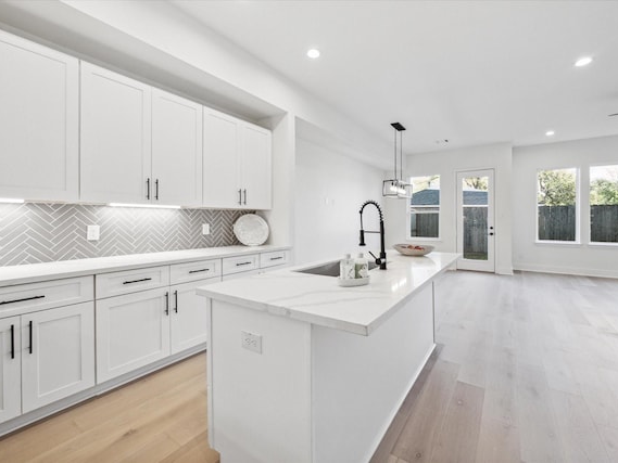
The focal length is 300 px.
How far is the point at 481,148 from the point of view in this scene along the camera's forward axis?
6.46 meters

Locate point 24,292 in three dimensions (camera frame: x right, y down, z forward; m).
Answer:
(-1.62, 0.35, 1.76)

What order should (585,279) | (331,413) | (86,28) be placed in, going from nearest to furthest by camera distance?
(331,413) < (86,28) < (585,279)

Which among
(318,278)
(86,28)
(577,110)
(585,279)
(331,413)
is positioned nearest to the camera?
(331,413)

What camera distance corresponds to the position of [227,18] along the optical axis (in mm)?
2496

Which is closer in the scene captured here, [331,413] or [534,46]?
[331,413]

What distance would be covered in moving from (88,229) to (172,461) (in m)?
1.87

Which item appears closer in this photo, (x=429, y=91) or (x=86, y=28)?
(x=86, y=28)

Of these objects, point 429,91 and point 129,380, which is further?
point 429,91

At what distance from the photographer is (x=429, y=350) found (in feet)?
8.55

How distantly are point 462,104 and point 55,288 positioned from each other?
16.2 feet

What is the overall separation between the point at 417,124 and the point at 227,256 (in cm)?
401

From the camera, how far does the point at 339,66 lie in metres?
3.24

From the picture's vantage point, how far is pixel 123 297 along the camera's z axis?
2182mm

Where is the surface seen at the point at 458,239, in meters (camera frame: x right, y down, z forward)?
(3.43, 0.17, 6.69)

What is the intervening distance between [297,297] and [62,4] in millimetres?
2301

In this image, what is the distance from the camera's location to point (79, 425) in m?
1.80

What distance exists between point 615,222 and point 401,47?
6.08 meters

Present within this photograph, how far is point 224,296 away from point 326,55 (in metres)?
2.74

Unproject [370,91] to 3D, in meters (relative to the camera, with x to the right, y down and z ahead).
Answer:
(0.81, -1.81, 3.82)

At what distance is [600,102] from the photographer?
13.2 ft

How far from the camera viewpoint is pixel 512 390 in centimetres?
204

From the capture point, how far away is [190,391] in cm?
213
